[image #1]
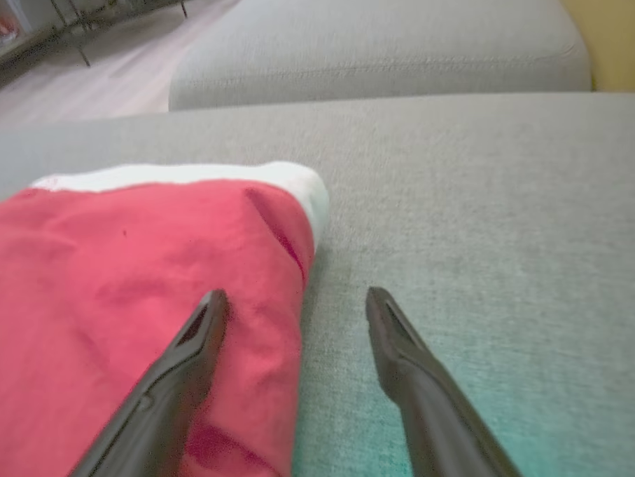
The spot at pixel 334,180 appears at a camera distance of twenty-one centimetres.
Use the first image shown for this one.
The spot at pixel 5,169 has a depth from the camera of thirty-four centimetres.
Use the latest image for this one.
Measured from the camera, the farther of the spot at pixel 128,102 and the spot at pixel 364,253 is the spot at pixel 128,102.
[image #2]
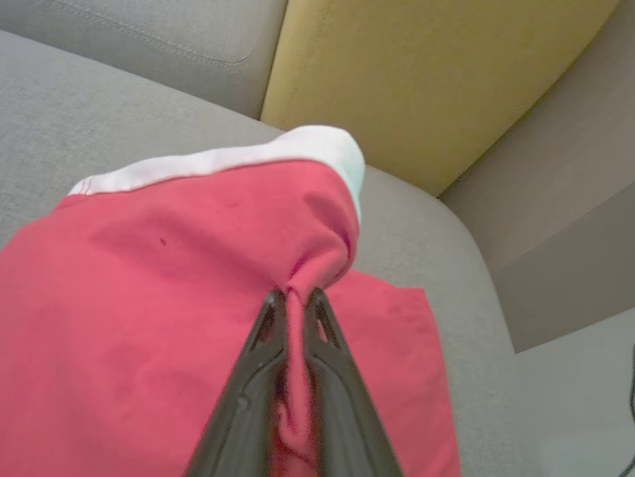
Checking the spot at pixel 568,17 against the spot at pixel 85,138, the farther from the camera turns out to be the spot at pixel 568,17.
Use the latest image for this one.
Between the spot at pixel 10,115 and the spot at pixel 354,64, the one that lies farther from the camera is the spot at pixel 354,64.
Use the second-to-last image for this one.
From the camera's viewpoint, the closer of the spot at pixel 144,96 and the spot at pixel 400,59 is the spot at pixel 400,59.
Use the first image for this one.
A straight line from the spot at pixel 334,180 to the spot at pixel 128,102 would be one hundred seventy-two centimetres long.
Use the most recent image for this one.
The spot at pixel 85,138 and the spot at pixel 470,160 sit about forty-four centimetres from each other.
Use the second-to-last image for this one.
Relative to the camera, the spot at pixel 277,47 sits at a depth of fifty-one centimetres.
